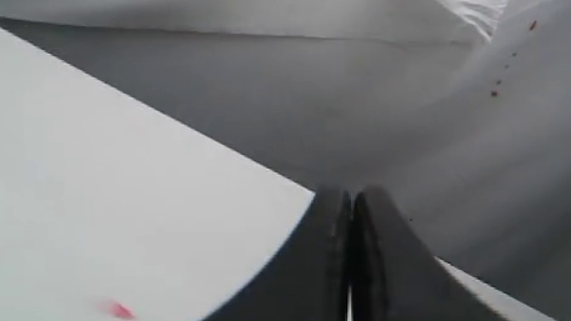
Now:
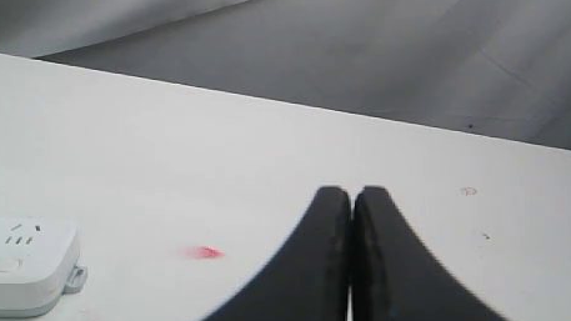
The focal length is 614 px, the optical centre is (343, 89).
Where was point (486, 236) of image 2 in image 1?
out of view
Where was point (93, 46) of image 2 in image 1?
[71, 27]
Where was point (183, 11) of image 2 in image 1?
[173, 24]
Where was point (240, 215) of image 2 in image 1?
[166, 274]
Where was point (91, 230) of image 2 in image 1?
[13, 251]
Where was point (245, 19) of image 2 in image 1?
[231, 51]
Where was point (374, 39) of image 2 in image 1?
[348, 109]
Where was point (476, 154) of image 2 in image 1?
hidden
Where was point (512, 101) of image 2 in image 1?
[458, 209]
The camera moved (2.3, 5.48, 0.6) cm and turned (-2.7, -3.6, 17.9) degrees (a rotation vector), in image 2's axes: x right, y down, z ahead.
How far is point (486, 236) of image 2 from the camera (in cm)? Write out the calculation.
In image 1: out of view, so can't triangulate
Depth ≈ 53.2 cm
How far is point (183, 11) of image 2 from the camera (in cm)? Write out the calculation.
In image 1: (173, 24)
Lens distortion: small
Without the rotation = (173, 24) rotated by (2.7, 3.6, -17.9) degrees = (197, 45)
Disparity in y = 45 - 11 = 34 px
Pixels from centre = 45 - 89 = -44 px
Depth = (focal length × move down - pixels from centre × move ahead) / disparity = (614 × 5.48 - (-44) × 0.6) / 34 = (3364.72 - (-26.4)) / 34 = 3391.12 / 34 = 99.7 cm
